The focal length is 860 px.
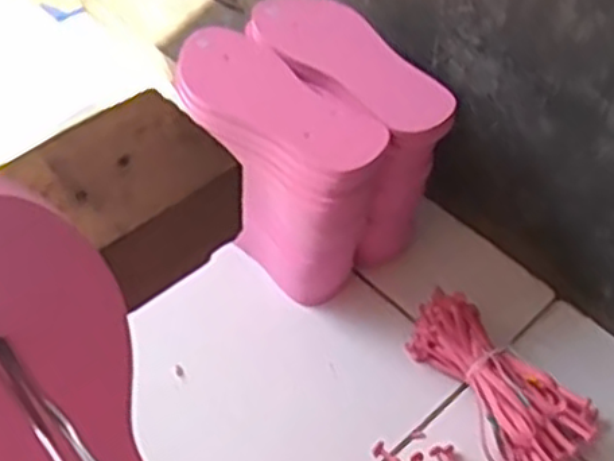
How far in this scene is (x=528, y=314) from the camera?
89.2 cm

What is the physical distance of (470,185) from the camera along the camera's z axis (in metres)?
0.943

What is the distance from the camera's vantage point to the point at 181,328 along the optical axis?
90.2 centimetres

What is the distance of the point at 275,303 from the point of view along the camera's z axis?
3.016 ft

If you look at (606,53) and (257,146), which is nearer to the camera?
(606,53)

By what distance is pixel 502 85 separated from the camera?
2.712 feet

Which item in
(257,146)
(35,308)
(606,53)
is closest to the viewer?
(35,308)

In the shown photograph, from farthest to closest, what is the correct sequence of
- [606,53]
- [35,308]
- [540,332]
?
[540,332], [606,53], [35,308]

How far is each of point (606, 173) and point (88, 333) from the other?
61.4 centimetres

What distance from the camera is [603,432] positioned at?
2.707 feet

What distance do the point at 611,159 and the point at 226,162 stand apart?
0.558 metres

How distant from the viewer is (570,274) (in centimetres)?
89.1

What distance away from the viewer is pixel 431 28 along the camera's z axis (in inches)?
33.80

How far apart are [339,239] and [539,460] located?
0.879 feet

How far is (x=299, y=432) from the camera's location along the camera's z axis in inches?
35.17

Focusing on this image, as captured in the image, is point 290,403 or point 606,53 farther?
point 290,403

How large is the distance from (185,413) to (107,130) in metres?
0.619

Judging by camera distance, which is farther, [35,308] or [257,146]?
[257,146]

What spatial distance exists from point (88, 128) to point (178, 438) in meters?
0.620

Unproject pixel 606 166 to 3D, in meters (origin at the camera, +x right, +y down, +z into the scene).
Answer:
(0.272, -0.058, 0.772)

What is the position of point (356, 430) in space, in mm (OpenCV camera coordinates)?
(51, 205, 893)

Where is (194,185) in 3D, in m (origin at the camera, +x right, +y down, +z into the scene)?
(-0.038, -0.015, 0.292)

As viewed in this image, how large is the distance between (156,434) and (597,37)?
0.562 metres
